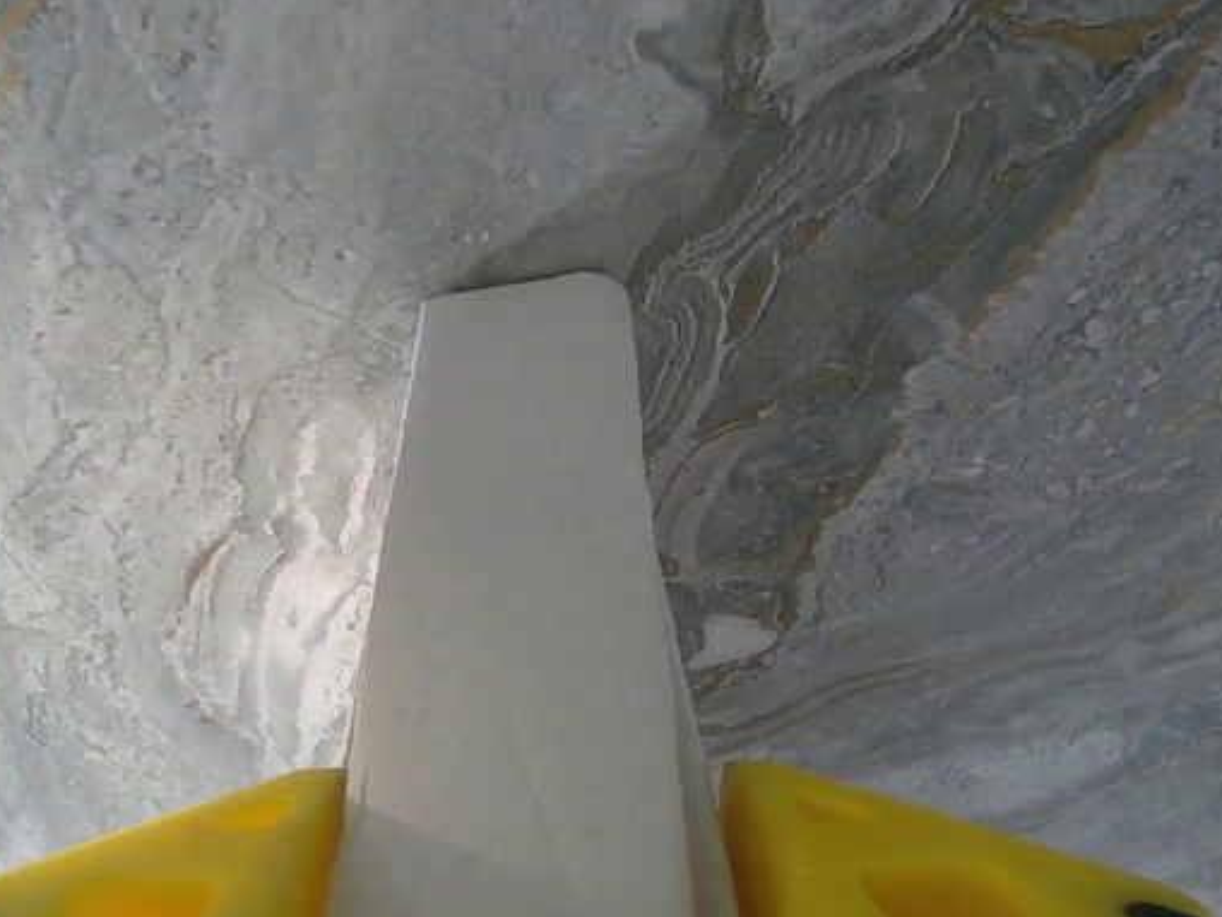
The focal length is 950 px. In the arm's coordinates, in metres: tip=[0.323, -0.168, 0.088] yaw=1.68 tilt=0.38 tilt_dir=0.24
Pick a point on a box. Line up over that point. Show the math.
Box: at (520, 699)
Where the gripper would land: (506, 329)
Error right in the image: about 0.000 m
Error up in the image: about 0.015 m (as if seen from straight overhead; perspective puts the point's pixel below the landing spot)
Image right, in the arm's axes = (cos(yaw), sin(yaw)) = (cos(1.68), sin(1.68)) = (-0.109, 0.994)
Image up, in the arm's axes = (-sin(yaw), cos(yaw)) = (-0.994, -0.109)
Move = error right * image right + error up * image up = 0.000 * (-0.109, 0.994) + 0.015 * (-0.994, -0.109) = (-0.015, -0.002) m
Goal = tip + move = (0.323, -0.168) + (-0.015, -0.002) = (0.308, -0.170) m
Length of the move = sqrt((-0.015)^2 + (-0.002)^2) = 0.015 m
Already lined up (within 0.02 m)? 0.015 < 0.02, so yes
